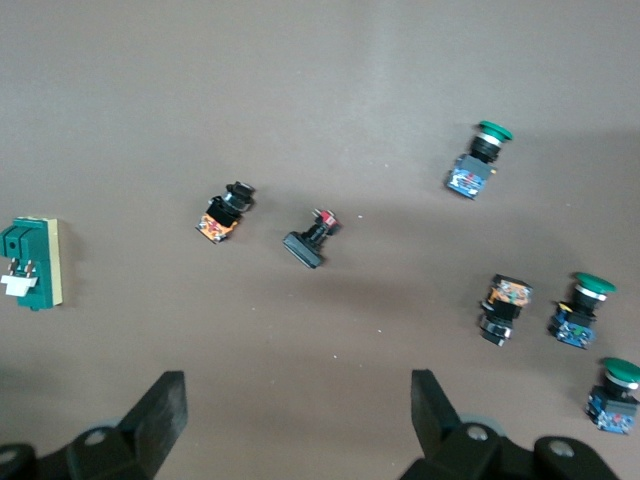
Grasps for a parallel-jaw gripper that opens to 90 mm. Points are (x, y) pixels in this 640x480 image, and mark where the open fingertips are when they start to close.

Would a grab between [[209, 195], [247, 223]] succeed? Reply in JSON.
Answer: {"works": true}

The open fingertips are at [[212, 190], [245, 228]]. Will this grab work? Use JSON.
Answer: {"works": true}

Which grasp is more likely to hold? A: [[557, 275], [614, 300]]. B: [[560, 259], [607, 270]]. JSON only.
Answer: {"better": "A", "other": "slips"}

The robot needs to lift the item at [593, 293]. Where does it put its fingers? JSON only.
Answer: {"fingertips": [[547, 298], [598, 312]]}

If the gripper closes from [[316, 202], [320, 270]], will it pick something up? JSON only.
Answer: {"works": true}

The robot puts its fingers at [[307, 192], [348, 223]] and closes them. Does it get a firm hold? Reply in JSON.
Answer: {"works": false, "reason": "slips"}

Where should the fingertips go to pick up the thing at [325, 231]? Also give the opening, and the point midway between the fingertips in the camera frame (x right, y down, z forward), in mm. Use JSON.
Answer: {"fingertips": [[291, 216], [336, 256]], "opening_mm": 71, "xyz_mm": [-10, -6, 463]}

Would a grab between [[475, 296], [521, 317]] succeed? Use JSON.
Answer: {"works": true}

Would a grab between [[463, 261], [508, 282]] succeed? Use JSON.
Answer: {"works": false, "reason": "finger_hits_object"}

